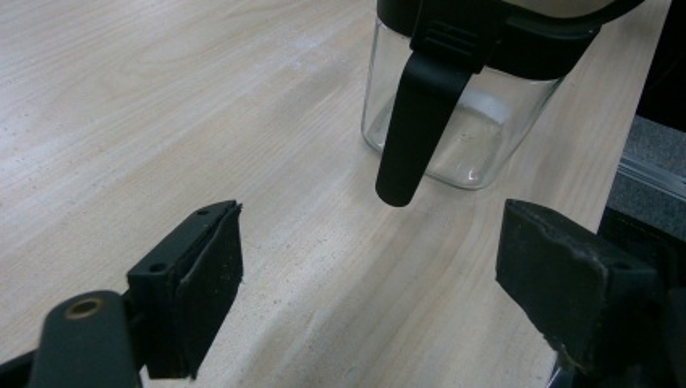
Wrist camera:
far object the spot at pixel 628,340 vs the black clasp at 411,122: the black clasp at 411,122
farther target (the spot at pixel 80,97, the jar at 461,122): the spot at pixel 80,97
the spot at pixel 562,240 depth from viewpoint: 8 cm
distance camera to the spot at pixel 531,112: 13 cm
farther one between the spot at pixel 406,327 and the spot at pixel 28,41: the spot at pixel 28,41
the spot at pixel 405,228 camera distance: 16 cm
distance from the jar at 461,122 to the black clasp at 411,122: 4 cm
